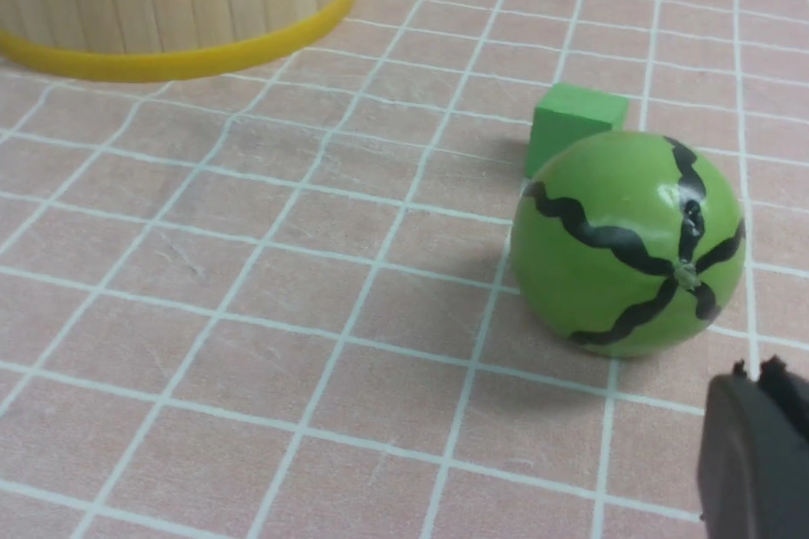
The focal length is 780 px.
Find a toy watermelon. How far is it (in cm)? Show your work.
Pixel: (626, 239)
Edge pixels: (511, 244), (743, 244)
Apparent span = 743 − 511 = 232 px
True span ≈ 7.5 cm
Depth = focal length × true span ÷ apparent span = 780 × 7.5 ÷ 232 = 25.2 cm
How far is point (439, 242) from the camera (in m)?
0.325
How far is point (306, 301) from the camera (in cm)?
30.0
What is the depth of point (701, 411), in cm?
26.2
